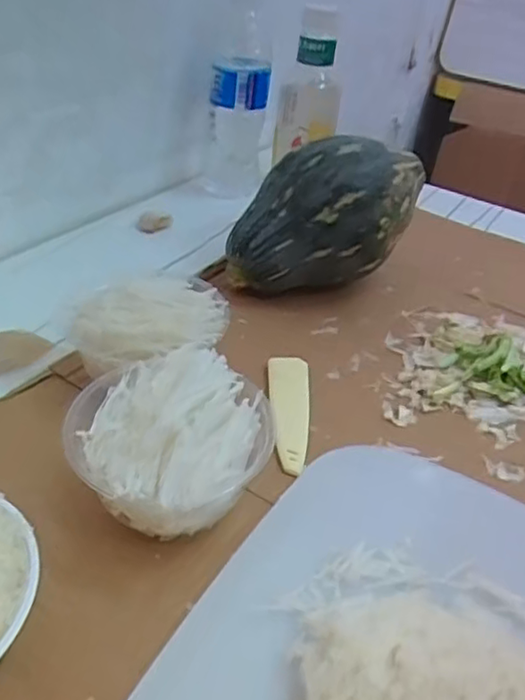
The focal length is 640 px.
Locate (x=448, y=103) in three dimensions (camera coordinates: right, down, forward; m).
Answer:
(0.381, -0.505, 1.297)

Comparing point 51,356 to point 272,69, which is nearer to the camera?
point 51,356

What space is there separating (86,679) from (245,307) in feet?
1.034

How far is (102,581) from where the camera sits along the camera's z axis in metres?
0.330

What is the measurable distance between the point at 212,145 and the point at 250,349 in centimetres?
34.7

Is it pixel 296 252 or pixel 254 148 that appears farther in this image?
pixel 254 148

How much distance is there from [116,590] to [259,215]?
31.2 cm

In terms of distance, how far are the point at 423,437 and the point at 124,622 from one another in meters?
0.228

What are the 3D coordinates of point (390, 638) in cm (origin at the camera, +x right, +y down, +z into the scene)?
(5.7, 12.8, 29.1)

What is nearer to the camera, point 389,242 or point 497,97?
point 389,242

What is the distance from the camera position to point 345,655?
0.941 feet

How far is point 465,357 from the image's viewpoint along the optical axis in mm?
487

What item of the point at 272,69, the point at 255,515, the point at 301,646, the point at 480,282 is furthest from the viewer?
the point at 272,69

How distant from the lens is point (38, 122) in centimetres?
55.3

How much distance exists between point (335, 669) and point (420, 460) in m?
0.167

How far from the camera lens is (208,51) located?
0.633m

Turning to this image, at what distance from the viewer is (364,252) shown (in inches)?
20.55

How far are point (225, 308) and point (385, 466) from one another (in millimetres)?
146

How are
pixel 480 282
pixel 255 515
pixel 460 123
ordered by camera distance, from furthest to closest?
pixel 460 123
pixel 480 282
pixel 255 515

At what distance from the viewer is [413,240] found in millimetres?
666

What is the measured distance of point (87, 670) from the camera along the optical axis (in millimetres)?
295

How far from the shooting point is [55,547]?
0.341m

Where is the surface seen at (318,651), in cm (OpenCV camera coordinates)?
(2.5, 13.7, 29.8)
